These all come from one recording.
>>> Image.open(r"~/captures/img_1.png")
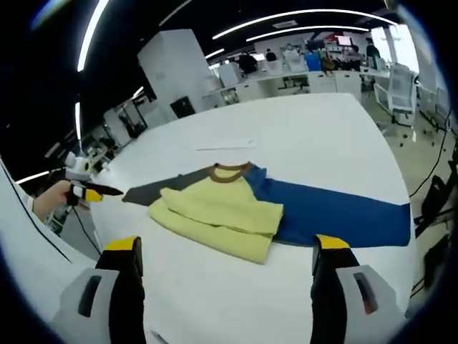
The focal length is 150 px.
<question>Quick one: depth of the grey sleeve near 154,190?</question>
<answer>0.521 meters</answer>
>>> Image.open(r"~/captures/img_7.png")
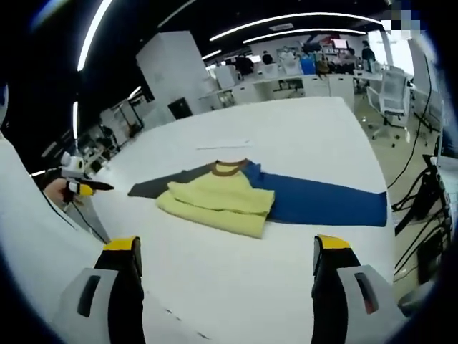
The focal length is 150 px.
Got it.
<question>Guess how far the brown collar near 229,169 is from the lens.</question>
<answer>0.497 meters</answer>
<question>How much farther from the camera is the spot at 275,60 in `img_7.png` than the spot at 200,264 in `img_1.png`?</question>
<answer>4.400 meters</answer>
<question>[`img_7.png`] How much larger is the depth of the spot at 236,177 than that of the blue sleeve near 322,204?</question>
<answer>0.172 meters</answer>
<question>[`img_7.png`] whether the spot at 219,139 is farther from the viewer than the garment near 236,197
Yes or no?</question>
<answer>yes</answer>
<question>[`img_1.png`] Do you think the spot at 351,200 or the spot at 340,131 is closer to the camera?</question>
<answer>the spot at 351,200</answer>
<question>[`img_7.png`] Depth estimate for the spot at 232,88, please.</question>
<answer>2.249 meters</answer>
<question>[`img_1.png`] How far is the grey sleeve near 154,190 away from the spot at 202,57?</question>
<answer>3.631 meters</answer>
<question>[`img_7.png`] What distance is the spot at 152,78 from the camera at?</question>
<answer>2.723 meters</answer>
